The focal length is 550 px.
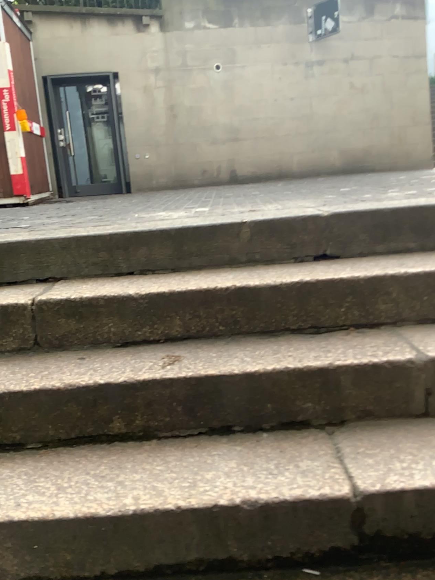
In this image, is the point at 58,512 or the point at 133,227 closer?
the point at 58,512

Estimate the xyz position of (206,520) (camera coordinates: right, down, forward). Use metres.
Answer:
(-0.02, 0.49, 1.17)

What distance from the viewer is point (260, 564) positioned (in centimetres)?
120

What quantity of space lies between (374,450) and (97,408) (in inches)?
27.9

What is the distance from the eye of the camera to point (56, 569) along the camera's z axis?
46.8 inches

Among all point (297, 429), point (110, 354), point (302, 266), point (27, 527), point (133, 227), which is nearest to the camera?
point (27, 527)

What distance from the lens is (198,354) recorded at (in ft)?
5.19

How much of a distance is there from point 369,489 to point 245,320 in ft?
2.21

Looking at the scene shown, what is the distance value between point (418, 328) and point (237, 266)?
64 cm

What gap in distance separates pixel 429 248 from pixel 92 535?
145 centimetres

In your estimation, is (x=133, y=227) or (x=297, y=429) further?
(x=133, y=227)

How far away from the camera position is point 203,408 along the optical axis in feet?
4.75

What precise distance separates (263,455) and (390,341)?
52cm

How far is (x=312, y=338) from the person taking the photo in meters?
1.66

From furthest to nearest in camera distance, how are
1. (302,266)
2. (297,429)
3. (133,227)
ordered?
(133,227), (302,266), (297,429)

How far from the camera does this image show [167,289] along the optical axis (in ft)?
5.62

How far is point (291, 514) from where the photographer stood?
3.83ft

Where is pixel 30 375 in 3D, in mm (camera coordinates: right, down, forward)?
(-512, 233, 1490)

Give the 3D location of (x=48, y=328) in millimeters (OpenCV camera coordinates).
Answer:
(-526, 120, 1697)

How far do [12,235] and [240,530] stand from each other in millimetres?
1342

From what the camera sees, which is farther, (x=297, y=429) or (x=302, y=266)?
(x=302, y=266)

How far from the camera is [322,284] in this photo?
170cm

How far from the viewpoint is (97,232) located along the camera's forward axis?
6.40 ft
